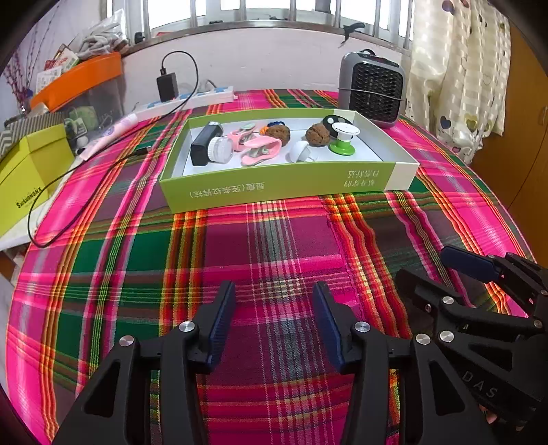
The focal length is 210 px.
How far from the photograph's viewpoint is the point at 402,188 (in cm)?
19.1

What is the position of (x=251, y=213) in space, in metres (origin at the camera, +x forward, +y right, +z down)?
(0.168, -0.018, -0.016)

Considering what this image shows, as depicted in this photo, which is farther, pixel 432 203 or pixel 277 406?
pixel 432 203

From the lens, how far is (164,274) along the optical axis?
132mm

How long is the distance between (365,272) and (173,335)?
0.122 meters

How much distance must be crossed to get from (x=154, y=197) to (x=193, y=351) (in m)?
0.165

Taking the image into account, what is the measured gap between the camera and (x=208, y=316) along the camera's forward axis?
83 millimetres

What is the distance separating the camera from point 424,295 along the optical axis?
9.3 centimetres

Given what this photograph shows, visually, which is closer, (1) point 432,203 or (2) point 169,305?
(2) point 169,305

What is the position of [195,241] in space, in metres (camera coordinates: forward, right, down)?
(0.150, -0.059, 0.007)

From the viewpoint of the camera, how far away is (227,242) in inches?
5.91

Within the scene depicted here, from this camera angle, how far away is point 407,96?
1.714 feet

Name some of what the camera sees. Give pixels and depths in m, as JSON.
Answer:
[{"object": "plaid tablecloth", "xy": [274, 240], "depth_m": 0.152}, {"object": "green box", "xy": [274, 187], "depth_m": 0.164}, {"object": "black case", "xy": [204, 145], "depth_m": 0.192}]

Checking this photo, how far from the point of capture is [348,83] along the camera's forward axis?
0.257 metres

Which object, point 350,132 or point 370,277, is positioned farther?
point 350,132

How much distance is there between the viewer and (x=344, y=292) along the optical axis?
4.92 inches

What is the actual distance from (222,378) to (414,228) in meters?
0.188

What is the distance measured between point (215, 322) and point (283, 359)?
0.047 metres
